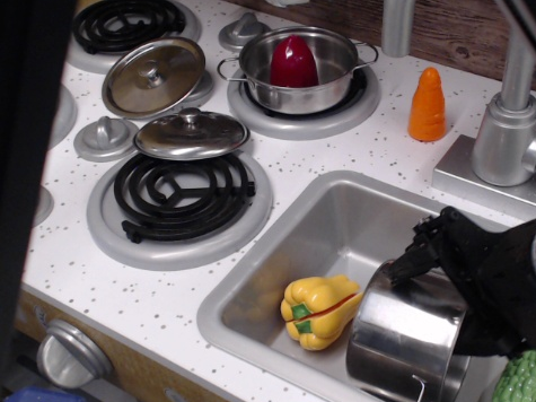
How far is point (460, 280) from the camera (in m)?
0.396
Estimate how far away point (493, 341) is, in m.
0.395
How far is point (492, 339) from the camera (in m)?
0.395
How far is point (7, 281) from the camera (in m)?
0.127
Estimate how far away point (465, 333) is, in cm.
42.6
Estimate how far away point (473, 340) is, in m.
0.410
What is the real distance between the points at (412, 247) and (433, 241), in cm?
1.6
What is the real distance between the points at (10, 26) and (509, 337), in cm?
33.9
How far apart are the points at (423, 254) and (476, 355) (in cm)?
7.4
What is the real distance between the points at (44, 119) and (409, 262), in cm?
30.1
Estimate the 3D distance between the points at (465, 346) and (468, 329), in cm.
1.7
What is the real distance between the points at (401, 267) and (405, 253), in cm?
1.2
